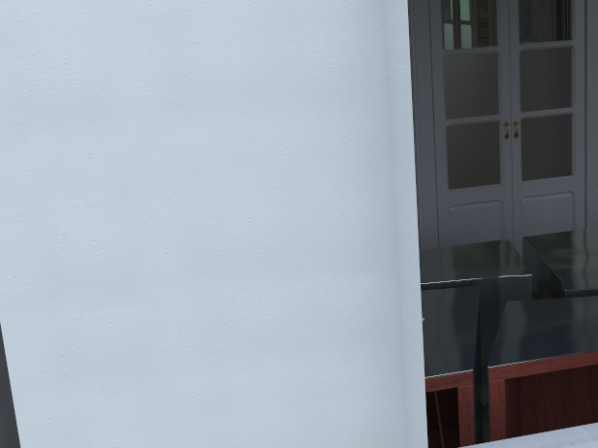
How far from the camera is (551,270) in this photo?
13.2ft

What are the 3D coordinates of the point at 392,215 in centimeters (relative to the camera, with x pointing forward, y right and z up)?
(232, 25, 2)

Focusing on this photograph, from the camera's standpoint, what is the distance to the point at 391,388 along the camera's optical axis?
2450 mm

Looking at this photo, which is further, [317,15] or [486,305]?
[486,305]

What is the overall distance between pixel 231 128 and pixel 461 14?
3356mm

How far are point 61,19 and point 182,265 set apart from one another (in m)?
0.68

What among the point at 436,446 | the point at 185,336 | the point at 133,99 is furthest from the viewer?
the point at 436,446

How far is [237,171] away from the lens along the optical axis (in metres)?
2.22

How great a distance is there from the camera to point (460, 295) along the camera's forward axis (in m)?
3.81

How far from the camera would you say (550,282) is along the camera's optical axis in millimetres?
4089

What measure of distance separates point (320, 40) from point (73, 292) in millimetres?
899

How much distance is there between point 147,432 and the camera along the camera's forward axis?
92.8 inches

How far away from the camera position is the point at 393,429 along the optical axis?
248cm

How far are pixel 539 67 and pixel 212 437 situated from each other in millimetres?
3765

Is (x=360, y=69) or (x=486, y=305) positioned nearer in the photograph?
(x=360, y=69)

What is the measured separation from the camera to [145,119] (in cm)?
215

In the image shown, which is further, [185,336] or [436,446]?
[436,446]

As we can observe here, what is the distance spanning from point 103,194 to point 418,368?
3.06ft

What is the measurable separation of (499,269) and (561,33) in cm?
198

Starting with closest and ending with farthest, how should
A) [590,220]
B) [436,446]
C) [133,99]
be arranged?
1. [133,99]
2. [436,446]
3. [590,220]

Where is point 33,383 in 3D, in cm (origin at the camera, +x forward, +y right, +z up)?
(227, -68, -41)

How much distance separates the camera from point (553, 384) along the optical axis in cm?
372

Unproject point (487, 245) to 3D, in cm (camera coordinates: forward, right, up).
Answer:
(448, 99, -11)
